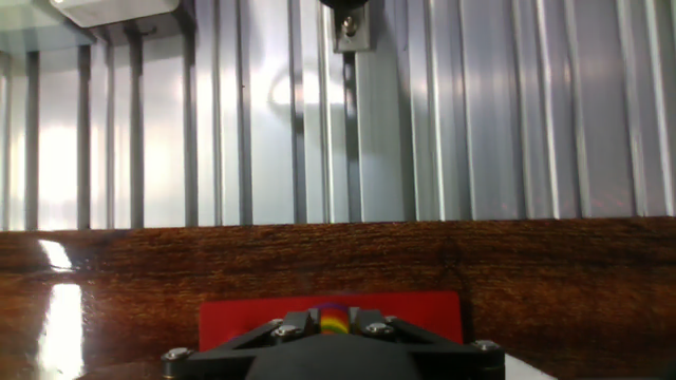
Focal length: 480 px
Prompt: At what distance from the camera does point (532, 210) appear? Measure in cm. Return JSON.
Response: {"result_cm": 33}

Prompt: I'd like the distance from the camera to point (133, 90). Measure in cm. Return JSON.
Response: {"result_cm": 35}

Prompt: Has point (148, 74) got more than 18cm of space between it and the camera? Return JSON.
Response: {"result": true}

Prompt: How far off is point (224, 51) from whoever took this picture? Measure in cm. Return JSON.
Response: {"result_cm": 35}

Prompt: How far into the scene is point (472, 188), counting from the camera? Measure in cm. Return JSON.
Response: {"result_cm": 34}

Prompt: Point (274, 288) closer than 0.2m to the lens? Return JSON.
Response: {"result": false}

